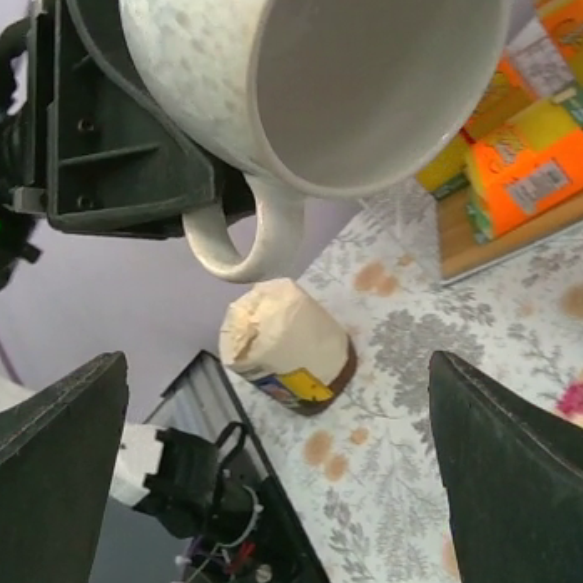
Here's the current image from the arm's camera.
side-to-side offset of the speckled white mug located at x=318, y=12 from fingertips 0.4 inches right.
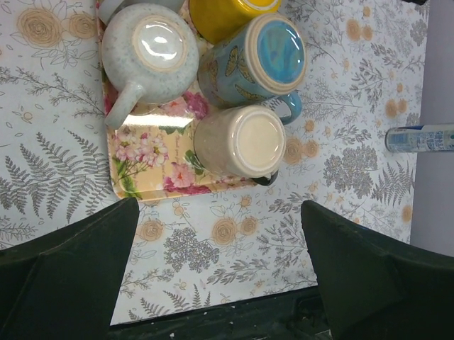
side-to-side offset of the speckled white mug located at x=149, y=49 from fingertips 2.6 inches left.
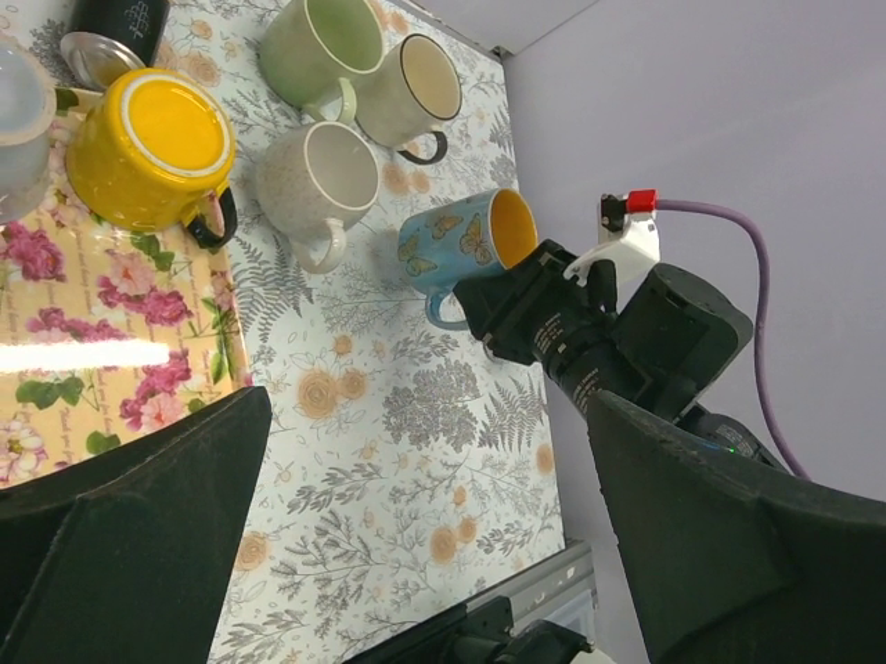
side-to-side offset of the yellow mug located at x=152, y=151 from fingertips 6.8 inches left.
